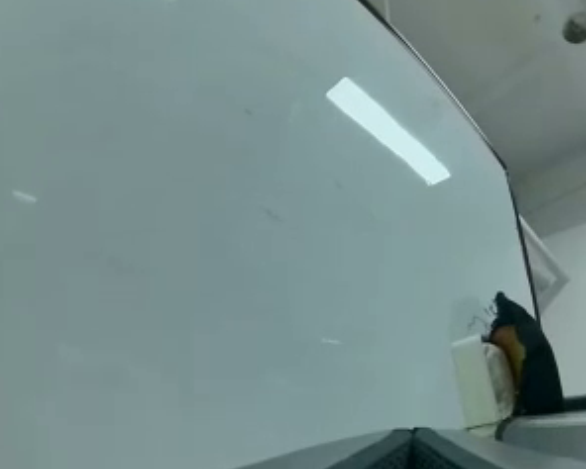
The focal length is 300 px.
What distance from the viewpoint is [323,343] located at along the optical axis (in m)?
0.17

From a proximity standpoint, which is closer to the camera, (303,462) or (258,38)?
(303,462)

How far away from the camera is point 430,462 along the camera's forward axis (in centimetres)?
7.2

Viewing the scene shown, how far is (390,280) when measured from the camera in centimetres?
21.9

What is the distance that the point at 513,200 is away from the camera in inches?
22.67

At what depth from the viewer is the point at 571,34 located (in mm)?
1110

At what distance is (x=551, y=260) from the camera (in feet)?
5.42

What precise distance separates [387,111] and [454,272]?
0.19 metres

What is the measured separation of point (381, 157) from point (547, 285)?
2782mm

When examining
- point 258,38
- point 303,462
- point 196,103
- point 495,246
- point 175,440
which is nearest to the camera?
point 303,462

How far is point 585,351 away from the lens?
149.9 cm

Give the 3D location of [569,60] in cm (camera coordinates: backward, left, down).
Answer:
(-150.0, -185.0, -147.1)

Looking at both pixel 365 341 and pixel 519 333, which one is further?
pixel 365 341

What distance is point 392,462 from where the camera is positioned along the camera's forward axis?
0.08 m

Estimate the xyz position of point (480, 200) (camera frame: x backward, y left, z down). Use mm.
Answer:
(-413, -287, -65)

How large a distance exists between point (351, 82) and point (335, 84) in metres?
0.03

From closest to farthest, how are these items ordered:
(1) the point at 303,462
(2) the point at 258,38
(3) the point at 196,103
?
(1) the point at 303,462 → (3) the point at 196,103 → (2) the point at 258,38

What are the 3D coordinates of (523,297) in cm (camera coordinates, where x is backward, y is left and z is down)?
(-41.2, -40.1, 10.3)

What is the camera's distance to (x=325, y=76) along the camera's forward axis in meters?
0.27

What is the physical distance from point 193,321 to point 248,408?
0.151 feet

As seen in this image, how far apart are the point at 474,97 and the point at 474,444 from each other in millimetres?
2678

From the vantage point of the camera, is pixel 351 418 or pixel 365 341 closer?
pixel 351 418

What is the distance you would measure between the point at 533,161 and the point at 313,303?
11.042 feet
